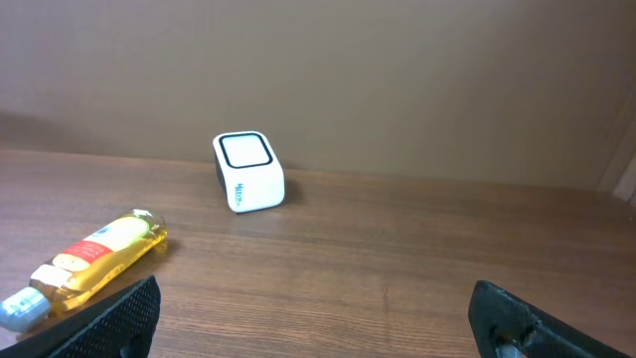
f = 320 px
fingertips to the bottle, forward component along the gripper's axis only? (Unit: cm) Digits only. 16.2
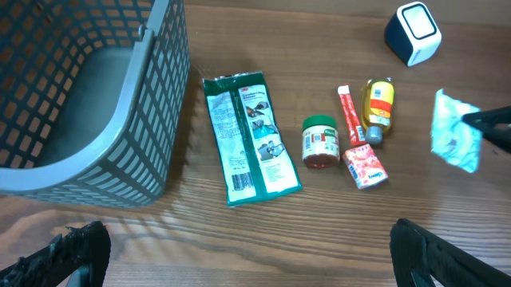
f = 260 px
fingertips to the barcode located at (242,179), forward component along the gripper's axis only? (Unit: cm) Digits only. 32.7
